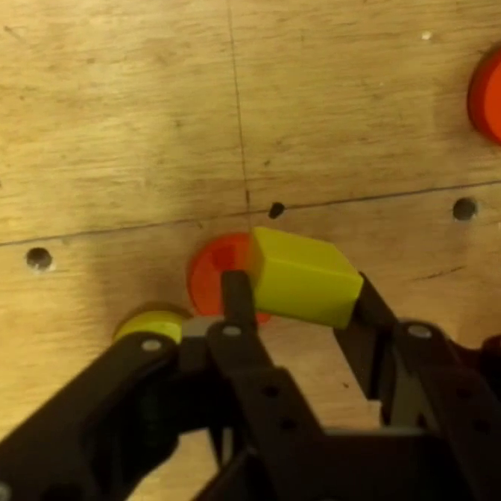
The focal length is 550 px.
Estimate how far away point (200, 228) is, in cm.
20.1
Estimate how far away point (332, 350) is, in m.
0.220
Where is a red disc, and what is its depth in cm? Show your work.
Pixel: (221, 256)
Opposite edges: (195, 310), (234, 233)
Apparent size = √((234 − 195)² + (310 − 233)²) = 86 px
Real size ≈ 3.1 cm
Depth = focal length × real size ÷ apparent size = 550 × 3.1 ÷ 86 = 19.8 cm
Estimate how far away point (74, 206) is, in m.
0.198
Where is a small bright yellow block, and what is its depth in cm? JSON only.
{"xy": [304, 276], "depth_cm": 14.9}
